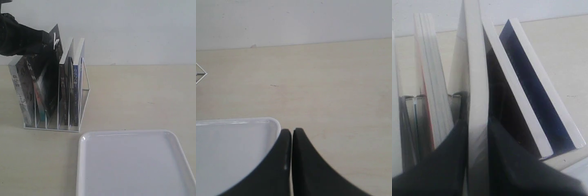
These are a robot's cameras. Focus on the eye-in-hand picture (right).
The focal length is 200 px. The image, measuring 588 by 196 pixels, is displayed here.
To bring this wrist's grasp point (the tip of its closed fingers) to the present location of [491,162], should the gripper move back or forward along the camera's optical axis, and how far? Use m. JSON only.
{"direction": "back", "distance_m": 0.021}

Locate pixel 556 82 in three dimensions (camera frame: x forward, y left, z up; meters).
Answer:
(0.473, -0.152, 0.036)

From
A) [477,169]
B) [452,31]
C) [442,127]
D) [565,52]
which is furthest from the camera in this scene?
[565,52]

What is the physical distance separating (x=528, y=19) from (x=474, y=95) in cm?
49.7

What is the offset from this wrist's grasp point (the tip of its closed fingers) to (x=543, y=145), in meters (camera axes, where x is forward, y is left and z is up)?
(0.036, -0.046, -0.009)

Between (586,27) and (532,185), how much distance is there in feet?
2.122

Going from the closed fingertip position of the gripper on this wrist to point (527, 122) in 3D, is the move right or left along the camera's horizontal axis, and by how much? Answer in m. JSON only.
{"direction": "right", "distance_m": 0.036}

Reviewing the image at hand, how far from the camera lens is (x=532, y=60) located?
201 mm

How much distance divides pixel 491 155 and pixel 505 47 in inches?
6.63

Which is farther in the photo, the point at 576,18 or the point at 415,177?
the point at 576,18

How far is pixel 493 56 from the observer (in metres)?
0.195

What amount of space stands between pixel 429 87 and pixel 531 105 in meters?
0.104

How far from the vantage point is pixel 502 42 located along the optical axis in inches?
9.67

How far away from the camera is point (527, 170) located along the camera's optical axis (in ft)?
0.217

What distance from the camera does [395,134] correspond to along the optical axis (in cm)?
13.2

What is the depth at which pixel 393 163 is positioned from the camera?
0.125 meters

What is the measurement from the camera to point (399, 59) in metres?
0.404

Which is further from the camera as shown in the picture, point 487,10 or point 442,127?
point 487,10

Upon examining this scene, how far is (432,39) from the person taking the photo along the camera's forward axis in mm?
180

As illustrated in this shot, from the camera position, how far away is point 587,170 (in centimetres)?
38.8

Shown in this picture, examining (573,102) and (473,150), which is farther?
(573,102)

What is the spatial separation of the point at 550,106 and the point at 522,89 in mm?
29

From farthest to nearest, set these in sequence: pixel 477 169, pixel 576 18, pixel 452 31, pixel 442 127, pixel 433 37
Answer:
1. pixel 576 18
2. pixel 452 31
3. pixel 433 37
4. pixel 442 127
5. pixel 477 169

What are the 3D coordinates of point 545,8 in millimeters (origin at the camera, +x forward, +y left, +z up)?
(534, -145, 235)

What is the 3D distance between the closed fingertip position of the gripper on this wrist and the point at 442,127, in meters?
0.036

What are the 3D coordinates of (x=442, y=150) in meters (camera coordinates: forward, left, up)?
(0.079, 0.019, -0.020)

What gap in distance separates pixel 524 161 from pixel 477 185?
0.039 m
